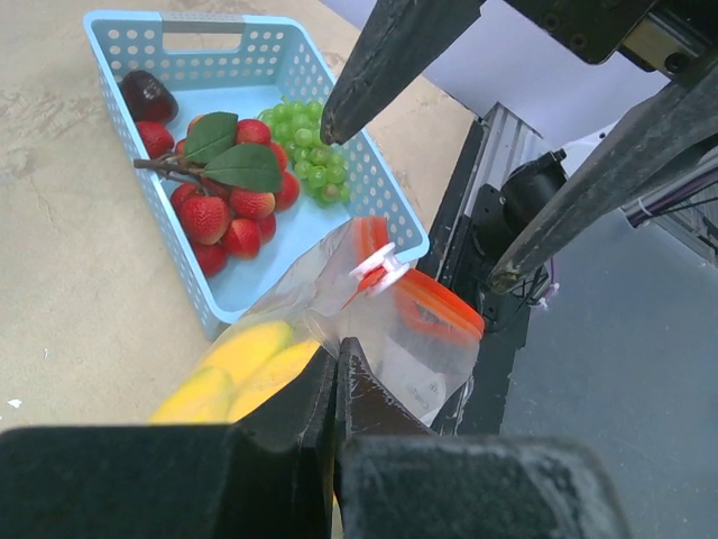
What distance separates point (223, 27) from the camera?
16.62 inches

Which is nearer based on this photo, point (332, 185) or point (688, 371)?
point (332, 185)

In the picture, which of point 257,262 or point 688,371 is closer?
point 257,262

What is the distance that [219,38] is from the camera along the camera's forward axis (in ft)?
1.705

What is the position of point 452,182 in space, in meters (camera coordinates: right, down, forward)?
(0.120, -0.124, 0.595)

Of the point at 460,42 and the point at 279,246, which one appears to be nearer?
the point at 279,246

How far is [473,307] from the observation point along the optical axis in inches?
19.61

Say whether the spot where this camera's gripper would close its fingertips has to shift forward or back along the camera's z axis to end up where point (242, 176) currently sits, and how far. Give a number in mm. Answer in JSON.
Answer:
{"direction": "forward", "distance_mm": 201}

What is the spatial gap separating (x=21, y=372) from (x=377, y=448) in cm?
36.6

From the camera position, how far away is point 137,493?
0.030 m

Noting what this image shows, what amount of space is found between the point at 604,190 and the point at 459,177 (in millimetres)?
491

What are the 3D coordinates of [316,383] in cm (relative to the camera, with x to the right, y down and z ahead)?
(-1.1, 2.5, 10.1)

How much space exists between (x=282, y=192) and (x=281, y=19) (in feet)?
0.627

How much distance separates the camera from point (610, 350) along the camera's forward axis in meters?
0.574

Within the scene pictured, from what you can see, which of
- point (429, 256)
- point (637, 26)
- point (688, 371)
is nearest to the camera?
point (637, 26)

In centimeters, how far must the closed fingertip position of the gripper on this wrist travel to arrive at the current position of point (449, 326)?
5.3

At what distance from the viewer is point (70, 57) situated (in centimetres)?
42.3

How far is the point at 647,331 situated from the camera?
2.062ft

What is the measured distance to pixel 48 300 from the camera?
1.074 ft

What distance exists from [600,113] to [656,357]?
37.4 cm

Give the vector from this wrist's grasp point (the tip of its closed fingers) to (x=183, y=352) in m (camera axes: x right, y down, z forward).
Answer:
(-0.139, 0.039, 0.205)

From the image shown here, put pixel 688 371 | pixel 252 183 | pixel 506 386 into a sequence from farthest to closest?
1. pixel 688 371
2. pixel 506 386
3. pixel 252 183

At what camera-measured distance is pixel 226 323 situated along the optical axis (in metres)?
0.300

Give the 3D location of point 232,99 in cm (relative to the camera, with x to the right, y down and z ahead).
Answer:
(-14.7, -19.4, 48.3)

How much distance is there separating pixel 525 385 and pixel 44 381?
1.468 ft

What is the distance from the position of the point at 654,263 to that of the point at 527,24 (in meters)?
0.433

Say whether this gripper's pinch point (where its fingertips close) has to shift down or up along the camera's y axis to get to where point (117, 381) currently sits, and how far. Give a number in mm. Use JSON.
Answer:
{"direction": "down", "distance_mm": 56}
